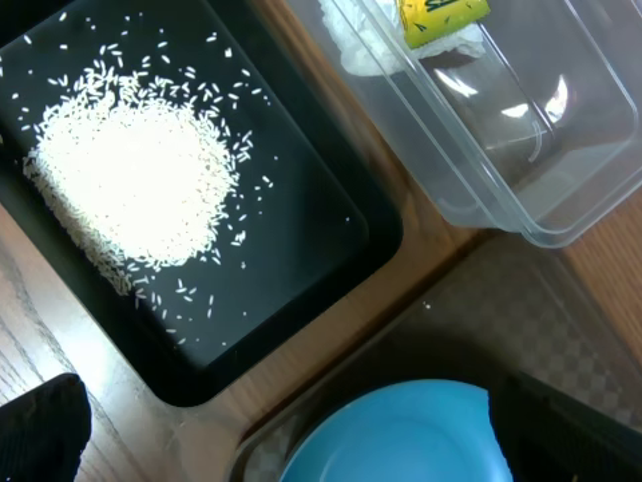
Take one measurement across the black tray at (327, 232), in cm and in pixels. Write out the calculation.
True size ≈ 20.4 cm
Edge pixels: (31, 238), (274, 43)
Size in the image = √((274 − 31)² + (238 − 43)²) = 312 px
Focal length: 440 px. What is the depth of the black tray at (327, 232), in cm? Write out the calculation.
Distance from the camera = focal length × true size ÷ size in the image = 440 × 20.4 ÷ 312 = 28.8 cm
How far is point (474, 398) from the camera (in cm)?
30.1
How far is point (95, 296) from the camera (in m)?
0.281
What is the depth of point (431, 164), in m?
0.276
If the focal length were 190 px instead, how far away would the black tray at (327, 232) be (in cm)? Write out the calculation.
Distance from the camera = focal length × true size ÷ size in the image = 190 × 20.4 ÷ 312 = 12.4 cm
